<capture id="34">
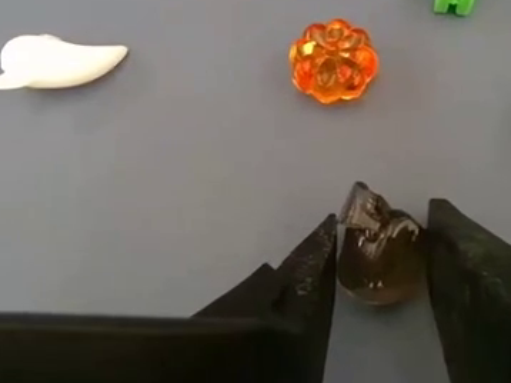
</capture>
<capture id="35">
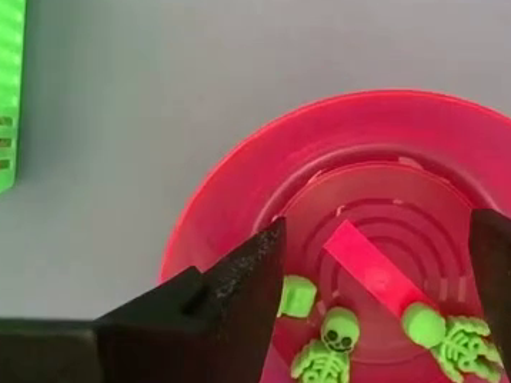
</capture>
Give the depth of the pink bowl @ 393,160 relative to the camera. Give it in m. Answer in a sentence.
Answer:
Relative to the camera, the pink bowl @ 393,160 sits at a depth of 0.151 meters.
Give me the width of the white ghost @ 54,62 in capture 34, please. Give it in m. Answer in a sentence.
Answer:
From the image, the width of the white ghost @ 54,62 in capture 34 is estimated at 0.015 meters.
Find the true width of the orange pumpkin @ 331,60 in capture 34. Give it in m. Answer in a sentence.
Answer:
Measured across, the orange pumpkin @ 331,60 in capture 34 comes to 0.023 meters.
